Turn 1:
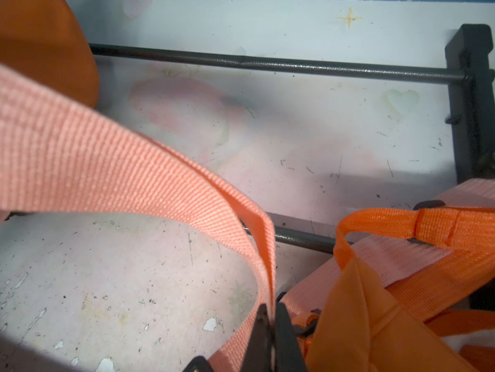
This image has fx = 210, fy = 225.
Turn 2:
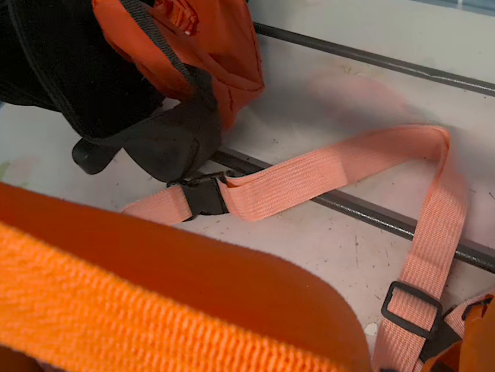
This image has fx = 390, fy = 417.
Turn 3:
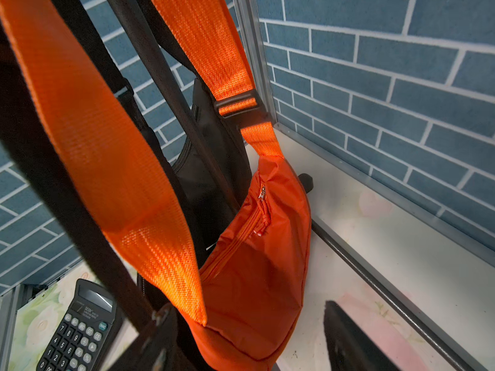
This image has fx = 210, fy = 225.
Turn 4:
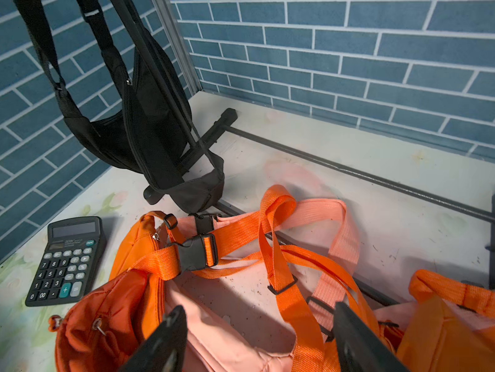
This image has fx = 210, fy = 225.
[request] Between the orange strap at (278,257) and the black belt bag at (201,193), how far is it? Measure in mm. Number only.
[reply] 138
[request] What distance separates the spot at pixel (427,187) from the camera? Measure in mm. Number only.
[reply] 362
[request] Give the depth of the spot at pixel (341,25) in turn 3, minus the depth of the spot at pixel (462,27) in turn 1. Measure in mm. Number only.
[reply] 96
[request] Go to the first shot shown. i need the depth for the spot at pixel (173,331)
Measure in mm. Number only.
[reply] 189
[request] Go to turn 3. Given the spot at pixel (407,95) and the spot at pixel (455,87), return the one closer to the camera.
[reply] spot at pixel (455,87)
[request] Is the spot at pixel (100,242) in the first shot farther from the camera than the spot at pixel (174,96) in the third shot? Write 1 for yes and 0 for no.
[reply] 1
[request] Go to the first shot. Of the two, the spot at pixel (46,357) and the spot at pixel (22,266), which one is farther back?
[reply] spot at pixel (22,266)
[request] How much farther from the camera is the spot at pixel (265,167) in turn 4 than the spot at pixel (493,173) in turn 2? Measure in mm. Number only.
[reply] 123
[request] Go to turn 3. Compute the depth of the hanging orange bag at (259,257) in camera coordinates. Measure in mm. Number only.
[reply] 288
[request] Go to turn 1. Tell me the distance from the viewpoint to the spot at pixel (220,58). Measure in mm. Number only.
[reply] 281
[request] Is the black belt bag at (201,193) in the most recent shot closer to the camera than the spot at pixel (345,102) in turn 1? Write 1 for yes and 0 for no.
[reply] 0
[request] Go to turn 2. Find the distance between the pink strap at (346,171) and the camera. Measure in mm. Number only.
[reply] 372
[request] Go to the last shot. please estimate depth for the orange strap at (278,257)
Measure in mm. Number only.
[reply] 290
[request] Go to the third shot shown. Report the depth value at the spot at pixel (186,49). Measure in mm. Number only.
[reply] 159
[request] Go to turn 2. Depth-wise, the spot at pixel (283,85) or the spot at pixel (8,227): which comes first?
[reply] spot at pixel (8,227)
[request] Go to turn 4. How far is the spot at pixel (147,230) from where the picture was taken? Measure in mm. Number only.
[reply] 308
